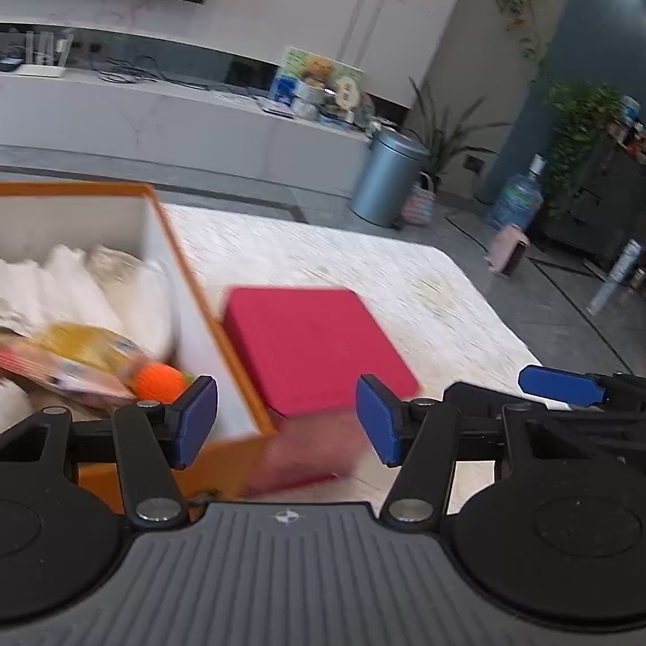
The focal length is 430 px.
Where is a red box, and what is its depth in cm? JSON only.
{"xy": [305, 345], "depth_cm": 28.4}
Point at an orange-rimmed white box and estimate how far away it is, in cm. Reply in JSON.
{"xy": [7, 220], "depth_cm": 34.0}
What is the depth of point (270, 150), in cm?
176.1
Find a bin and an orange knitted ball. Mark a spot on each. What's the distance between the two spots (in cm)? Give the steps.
Bin: pixel (398, 158), depth ~ 170.6 cm
Orange knitted ball: pixel (158, 382), depth ~ 29.2 cm
Difference across the image ~ 81.9 cm
Depth difference = 170.6 - 29.2 = 141.4 cm
Distance = sqrt(difference across the image**2 + depth difference**2) = sqrt(81.9**2 + 141.4**2) = 163.4 cm
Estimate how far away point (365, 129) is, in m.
1.94
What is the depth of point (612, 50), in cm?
190.5
